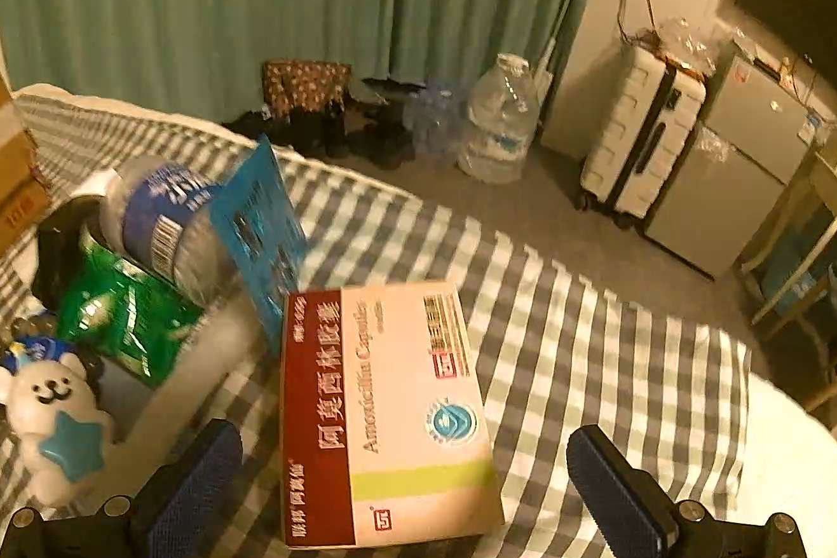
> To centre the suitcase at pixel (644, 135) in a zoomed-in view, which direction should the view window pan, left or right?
right
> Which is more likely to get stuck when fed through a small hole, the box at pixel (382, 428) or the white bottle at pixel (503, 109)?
the white bottle
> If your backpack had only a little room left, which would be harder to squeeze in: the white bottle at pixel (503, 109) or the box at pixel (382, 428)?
the white bottle
